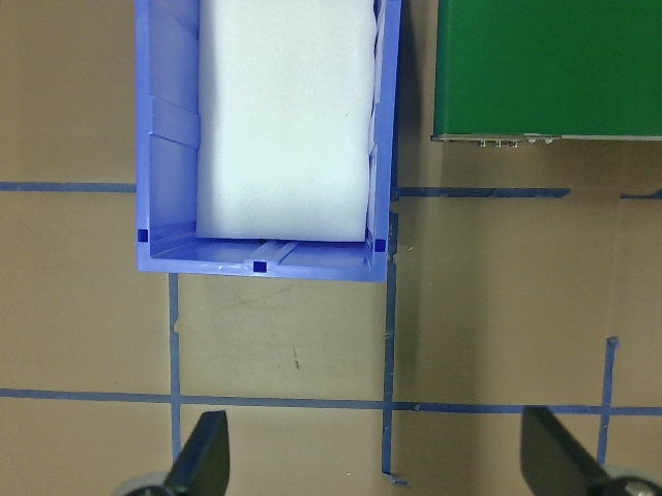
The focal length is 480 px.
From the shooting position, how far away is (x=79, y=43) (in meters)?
0.511

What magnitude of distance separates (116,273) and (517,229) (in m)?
0.446

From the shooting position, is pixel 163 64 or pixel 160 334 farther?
pixel 160 334

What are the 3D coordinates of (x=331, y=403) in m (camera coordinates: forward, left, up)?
(0.545, 0.004, -0.177)

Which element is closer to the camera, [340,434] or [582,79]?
[582,79]

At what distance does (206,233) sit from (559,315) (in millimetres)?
389

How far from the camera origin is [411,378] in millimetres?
537

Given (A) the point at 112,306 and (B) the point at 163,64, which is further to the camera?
(A) the point at 112,306

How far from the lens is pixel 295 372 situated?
1.782ft

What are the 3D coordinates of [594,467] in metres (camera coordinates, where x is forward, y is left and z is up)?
(0.111, -0.060, -0.051)

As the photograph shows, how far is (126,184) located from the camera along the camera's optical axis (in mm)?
527

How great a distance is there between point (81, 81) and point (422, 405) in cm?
51.8

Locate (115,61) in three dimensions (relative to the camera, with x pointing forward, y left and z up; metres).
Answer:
(0.511, 0.235, 0.201)

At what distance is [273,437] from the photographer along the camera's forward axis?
1.820 ft

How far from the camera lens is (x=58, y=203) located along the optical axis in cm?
53.4

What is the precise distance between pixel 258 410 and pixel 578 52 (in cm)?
49.0

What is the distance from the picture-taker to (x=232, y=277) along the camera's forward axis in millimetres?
534

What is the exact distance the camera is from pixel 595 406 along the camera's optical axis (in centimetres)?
53.0

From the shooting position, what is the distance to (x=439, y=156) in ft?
1.661

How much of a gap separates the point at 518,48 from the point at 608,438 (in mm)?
431

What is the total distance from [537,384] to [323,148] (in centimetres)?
34.9
